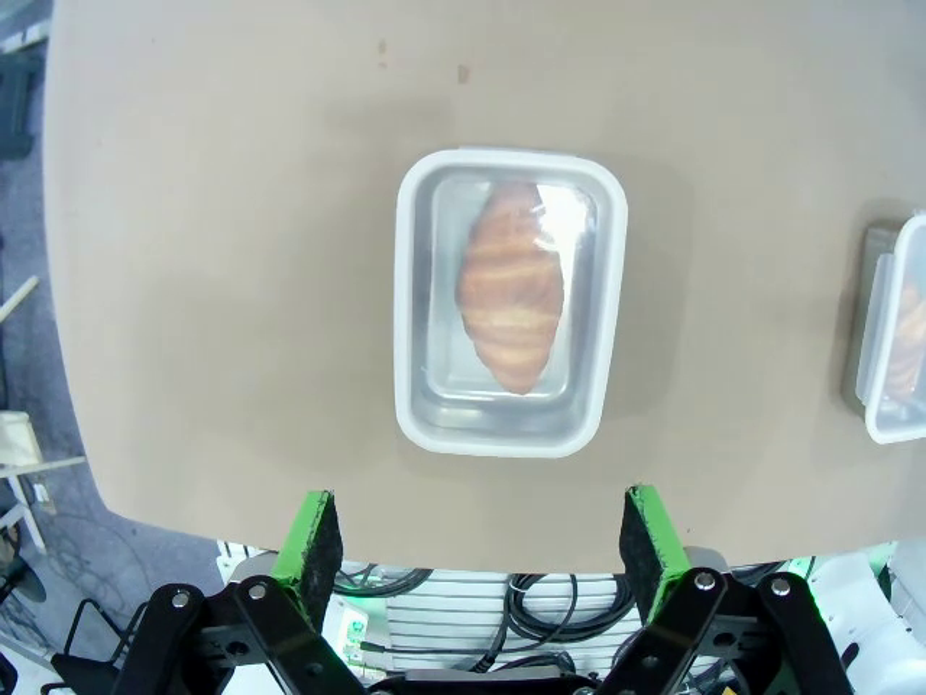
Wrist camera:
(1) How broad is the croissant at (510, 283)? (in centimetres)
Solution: 6.8 cm.
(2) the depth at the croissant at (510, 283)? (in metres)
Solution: 0.314 m.
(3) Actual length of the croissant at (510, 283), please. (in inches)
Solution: 4.8 in.
